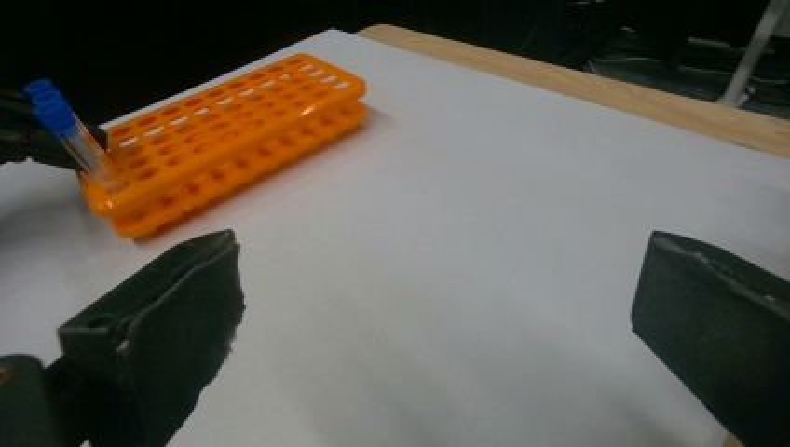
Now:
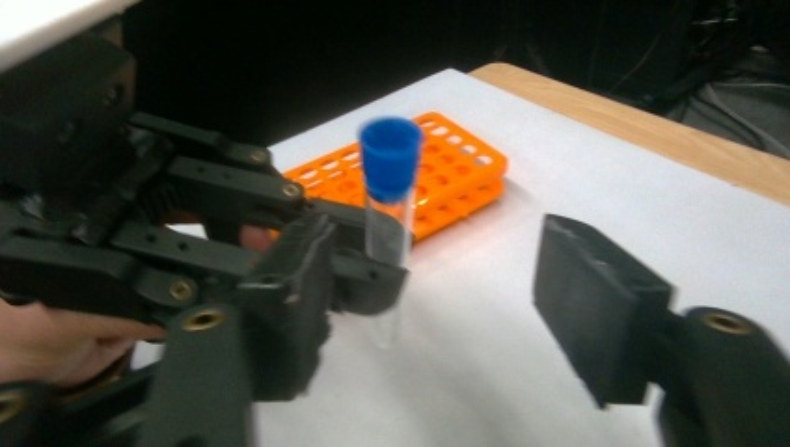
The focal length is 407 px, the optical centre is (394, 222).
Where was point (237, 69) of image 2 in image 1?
[121, 52]
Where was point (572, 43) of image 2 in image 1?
[468, 24]
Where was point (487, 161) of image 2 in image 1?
[345, 85]
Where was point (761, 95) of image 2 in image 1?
[632, 68]
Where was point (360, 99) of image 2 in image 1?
hidden
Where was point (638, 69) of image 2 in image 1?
[527, 46]
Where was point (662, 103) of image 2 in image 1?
hidden
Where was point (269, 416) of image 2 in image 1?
hidden
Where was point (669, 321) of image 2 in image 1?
on the gripper
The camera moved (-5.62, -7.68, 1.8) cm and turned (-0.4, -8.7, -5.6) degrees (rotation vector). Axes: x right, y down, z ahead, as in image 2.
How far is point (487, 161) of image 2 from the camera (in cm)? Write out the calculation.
In image 1: (345, 85)
Lens distortion: small
Corrected for the turn = (345, 85) rotated by (0.4, 8.7, 5.6) degrees = (421, 81)
Disparity in y = 81 - 161 = -80 px
Pixels from centre = 81 - 222 = -141 px
Depth = (focal length × move down - pixels from centre × move ahead) / disparity = (407 × (-7.68) - (-141) × 1.8) / (-80) = (-3125.76 - (-253.8)) / (-80) = -2871.96 / (-80) = 35.9 cm
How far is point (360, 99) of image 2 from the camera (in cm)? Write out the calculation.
In image 1: hidden, so can't triangulate
Estimated depth ≈ 126.2 cm
